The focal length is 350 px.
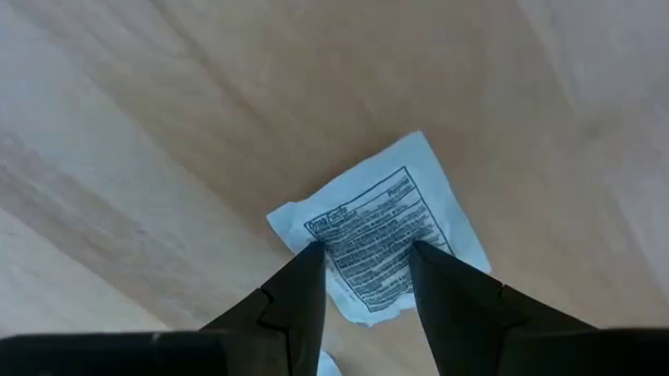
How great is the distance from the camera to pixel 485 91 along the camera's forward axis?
0.299 feet

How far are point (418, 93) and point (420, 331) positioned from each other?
0.273 feet

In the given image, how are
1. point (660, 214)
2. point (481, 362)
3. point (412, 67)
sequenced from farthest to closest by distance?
1. point (660, 214)
2. point (412, 67)
3. point (481, 362)

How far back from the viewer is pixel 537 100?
0.306 feet

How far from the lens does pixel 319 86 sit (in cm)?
8.7

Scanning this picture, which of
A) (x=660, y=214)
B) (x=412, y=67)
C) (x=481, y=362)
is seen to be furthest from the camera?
(x=660, y=214)

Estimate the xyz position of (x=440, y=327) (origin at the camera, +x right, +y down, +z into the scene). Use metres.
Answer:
(0.025, 0.033, 0.082)

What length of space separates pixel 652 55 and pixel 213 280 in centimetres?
13.6

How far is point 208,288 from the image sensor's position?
110mm

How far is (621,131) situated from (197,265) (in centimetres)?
12.9

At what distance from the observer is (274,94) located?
3.44 inches

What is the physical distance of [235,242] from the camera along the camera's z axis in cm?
10.4

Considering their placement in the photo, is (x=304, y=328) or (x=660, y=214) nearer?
(x=304, y=328)

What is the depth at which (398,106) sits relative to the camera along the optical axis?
0.299ft

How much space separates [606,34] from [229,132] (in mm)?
98

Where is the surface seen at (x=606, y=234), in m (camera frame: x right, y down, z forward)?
(0.088, 0.015, 0.114)

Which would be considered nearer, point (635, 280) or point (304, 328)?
point (304, 328)

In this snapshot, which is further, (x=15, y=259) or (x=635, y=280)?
(x=635, y=280)

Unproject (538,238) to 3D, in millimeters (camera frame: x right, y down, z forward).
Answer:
(65, 16, 112)

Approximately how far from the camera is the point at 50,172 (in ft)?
0.30

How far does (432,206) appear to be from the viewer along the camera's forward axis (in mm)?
103

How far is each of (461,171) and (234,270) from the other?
0.241 feet
